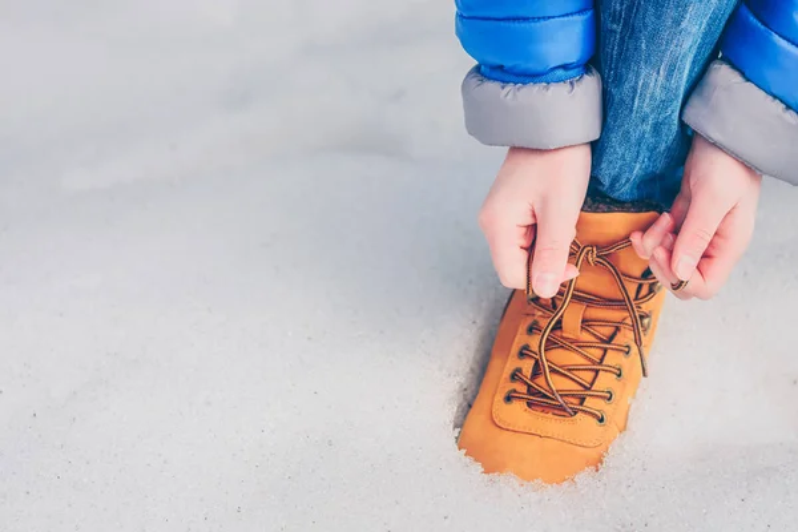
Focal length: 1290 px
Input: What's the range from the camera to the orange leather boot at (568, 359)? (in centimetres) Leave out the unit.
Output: 88.8
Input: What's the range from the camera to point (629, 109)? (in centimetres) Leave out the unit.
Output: 79.7
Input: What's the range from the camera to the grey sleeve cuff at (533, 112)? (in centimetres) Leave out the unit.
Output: 78.9
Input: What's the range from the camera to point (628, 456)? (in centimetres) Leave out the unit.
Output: 85.4
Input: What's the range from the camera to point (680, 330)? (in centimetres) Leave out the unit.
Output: 94.5
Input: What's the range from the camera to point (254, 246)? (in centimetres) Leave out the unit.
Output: 102.0
